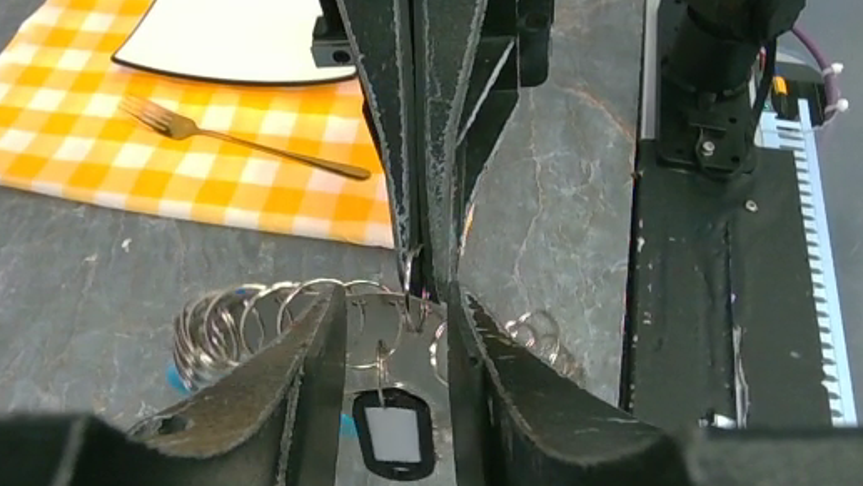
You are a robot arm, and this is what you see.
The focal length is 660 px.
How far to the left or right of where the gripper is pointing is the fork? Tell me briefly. I'd say 0.186 metres left.
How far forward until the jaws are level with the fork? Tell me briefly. Something like 0.313 metres.
